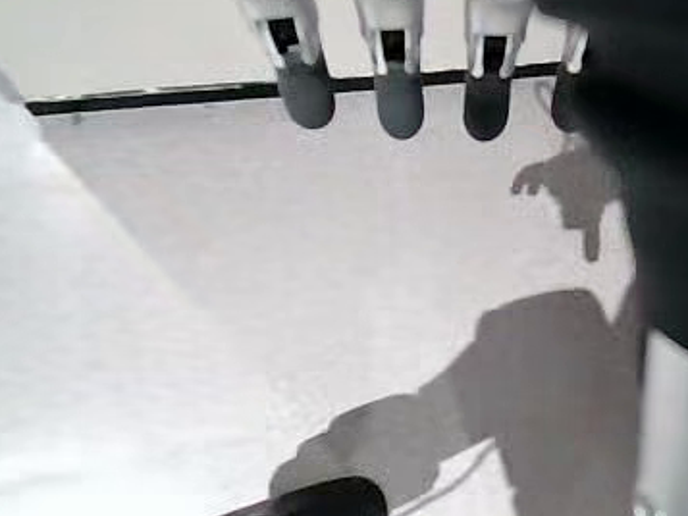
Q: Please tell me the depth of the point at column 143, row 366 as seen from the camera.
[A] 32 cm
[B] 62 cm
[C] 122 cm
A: B
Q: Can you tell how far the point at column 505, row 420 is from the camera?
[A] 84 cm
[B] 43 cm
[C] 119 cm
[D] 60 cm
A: D
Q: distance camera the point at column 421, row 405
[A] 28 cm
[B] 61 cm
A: B
